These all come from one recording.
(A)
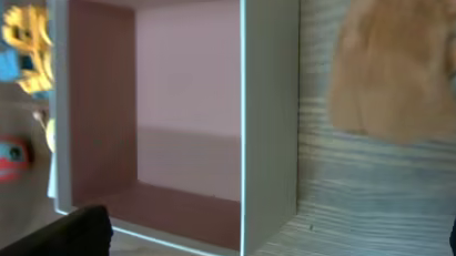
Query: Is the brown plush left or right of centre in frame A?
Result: right
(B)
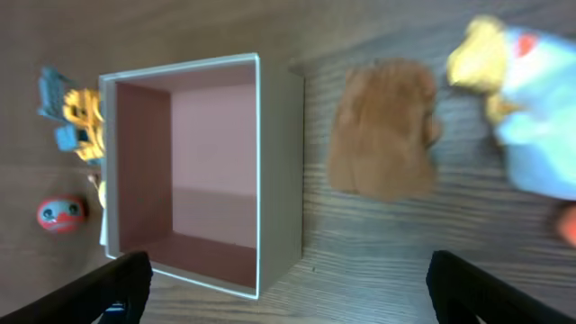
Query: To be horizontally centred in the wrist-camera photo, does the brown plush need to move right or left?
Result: left
